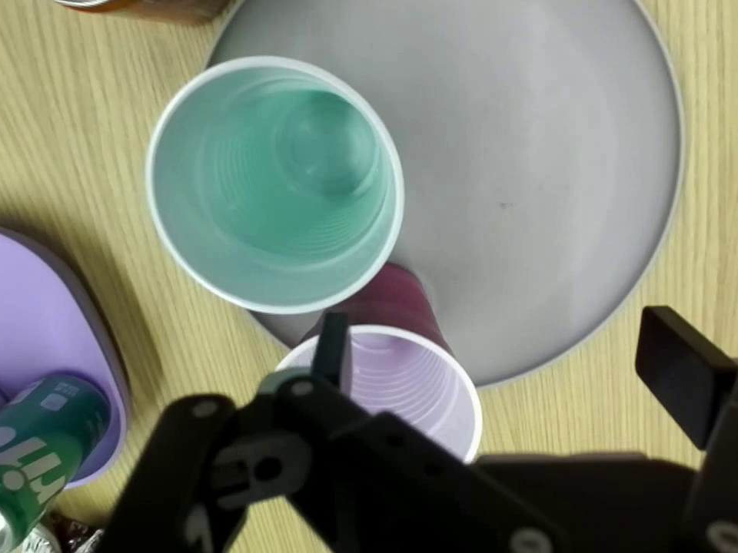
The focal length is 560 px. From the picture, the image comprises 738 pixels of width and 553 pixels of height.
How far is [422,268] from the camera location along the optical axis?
334mm

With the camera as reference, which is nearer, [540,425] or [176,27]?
[176,27]

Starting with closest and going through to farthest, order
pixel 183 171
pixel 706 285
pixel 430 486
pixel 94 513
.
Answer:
pixel 430 486, pixel 183 171, pixel 706 285, pixel 94 513

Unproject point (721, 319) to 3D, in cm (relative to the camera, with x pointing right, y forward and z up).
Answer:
(21.8, 34.0, -2.7)

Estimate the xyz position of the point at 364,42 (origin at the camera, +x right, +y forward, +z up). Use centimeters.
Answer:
(-0.2, 29.0, 12.1)

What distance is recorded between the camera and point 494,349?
13.70 inches

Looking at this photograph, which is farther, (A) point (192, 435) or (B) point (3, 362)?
(B) point (3, 362)

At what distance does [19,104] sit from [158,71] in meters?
0.081

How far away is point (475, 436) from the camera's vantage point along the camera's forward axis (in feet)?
0.766

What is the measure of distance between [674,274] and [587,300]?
5.5cm

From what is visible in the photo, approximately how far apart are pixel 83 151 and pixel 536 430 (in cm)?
33.0

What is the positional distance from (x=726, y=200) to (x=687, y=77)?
75mm

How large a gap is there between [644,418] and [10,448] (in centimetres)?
37.7

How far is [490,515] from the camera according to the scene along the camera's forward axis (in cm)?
7.3

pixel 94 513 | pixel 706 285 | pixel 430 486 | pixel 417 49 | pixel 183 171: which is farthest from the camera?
pixel 94 513

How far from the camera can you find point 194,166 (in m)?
0.224

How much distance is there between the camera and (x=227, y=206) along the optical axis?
9.70 inches

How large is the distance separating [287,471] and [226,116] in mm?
165

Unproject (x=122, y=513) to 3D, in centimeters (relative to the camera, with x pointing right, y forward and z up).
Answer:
(-3.5, 8.3, -3.4)

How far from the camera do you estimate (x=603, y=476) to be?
0.088 m

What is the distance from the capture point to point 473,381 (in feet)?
1.162

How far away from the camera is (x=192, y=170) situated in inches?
8.81

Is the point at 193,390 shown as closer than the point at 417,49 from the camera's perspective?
No
